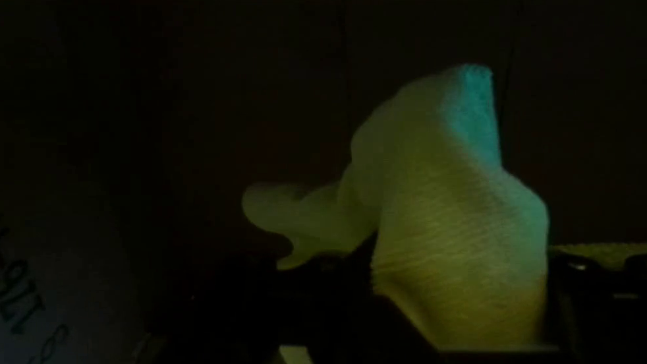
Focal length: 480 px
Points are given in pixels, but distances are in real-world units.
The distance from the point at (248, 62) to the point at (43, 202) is 169 millimetres.
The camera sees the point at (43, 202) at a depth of 294 millimetres.
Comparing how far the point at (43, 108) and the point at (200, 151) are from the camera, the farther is the point at (200, 151).
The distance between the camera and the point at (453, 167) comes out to 119 millimetres.
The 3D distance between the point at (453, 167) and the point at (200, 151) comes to 329 millimetres.
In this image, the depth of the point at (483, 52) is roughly 344 millimetres.
